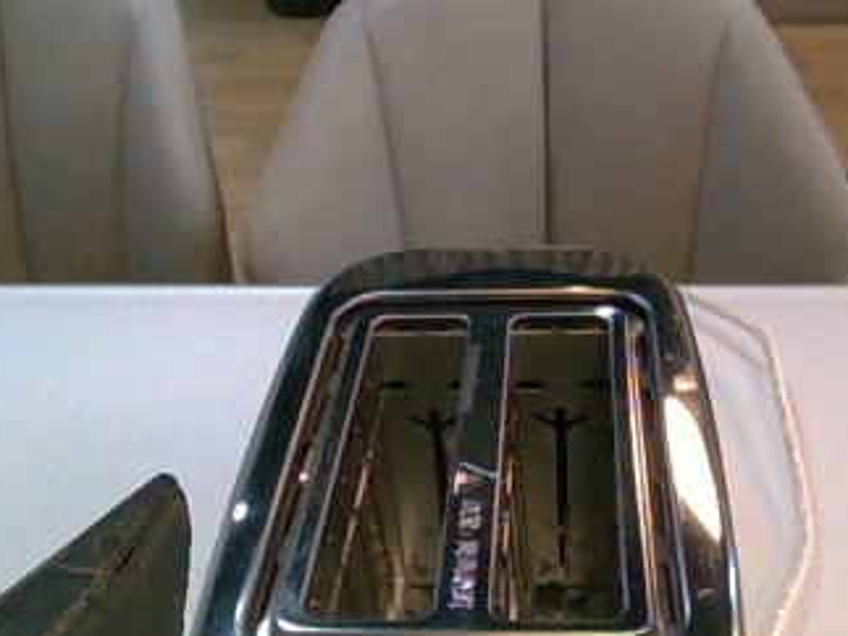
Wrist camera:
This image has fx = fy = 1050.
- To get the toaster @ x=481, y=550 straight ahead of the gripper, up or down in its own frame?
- Down.
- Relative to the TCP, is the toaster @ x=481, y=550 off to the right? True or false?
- False.
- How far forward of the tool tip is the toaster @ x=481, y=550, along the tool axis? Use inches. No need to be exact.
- 6 inches.
